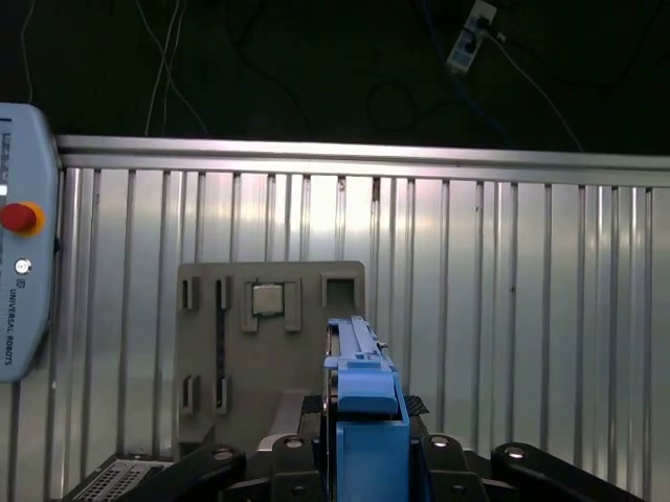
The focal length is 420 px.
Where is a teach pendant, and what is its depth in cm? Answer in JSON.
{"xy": [20, 261], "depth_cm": 43.3}
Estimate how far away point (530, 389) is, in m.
0.47
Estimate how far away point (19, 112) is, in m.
0.44
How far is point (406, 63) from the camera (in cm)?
131.4
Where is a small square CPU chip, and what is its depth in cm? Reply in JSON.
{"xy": [266, 299], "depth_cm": 45.3}
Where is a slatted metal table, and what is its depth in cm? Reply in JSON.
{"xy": [501, 314], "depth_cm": 47.7}
